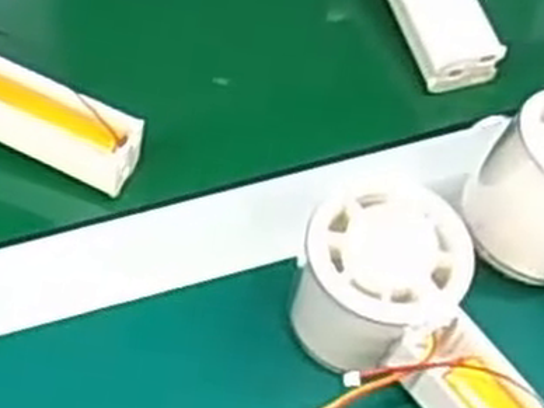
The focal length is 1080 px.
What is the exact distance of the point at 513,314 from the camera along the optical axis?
0.462 meters

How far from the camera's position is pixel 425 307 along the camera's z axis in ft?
1.283

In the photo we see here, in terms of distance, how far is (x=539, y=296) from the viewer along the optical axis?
45.9 centimetres

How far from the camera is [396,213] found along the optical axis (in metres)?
0.405

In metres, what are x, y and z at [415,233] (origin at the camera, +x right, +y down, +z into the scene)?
(0.050, 0.011, 0.403)

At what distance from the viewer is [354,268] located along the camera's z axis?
1.297 ft

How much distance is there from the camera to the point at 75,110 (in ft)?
1.518

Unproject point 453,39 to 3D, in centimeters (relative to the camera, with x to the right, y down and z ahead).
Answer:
(8.1, -7.5, 52.1)

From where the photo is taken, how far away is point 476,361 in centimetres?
40.3

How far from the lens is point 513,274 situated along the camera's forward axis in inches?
18.07

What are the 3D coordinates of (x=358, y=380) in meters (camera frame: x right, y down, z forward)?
(0.029, 0.062, 0.386)

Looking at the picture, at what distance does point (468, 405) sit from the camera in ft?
1.274
